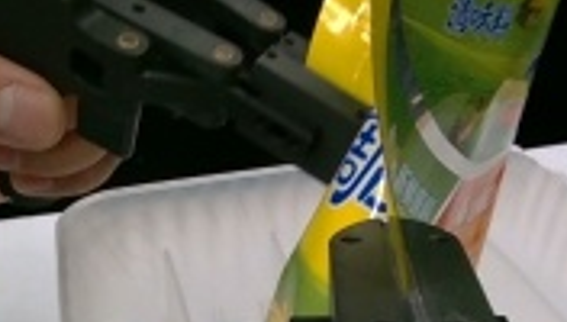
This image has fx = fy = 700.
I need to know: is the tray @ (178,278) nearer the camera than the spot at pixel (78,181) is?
no

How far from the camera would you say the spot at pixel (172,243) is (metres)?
About 0.342 metres.

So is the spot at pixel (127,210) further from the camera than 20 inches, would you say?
no

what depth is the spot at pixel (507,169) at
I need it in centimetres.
Somewhere near 37.5 centimetres.

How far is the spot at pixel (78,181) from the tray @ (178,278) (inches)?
It's about 5.2 inches.

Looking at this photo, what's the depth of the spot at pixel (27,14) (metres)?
Close to 0.168 metres.

